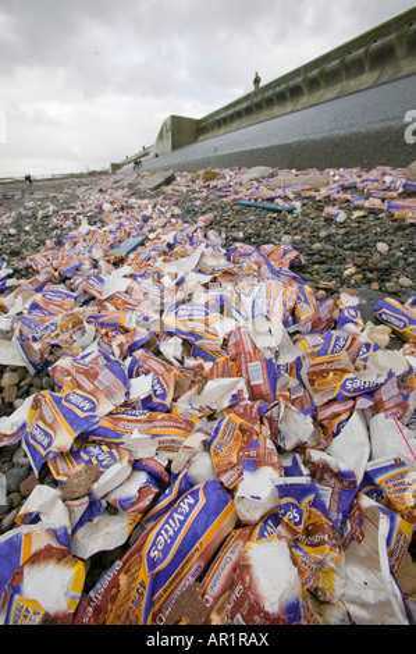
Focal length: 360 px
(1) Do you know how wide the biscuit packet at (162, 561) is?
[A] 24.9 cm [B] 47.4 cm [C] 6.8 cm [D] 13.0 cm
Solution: C
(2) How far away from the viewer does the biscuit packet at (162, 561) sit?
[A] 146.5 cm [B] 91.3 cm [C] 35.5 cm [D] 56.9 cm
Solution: C
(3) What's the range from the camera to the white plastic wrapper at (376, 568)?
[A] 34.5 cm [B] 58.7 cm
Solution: A
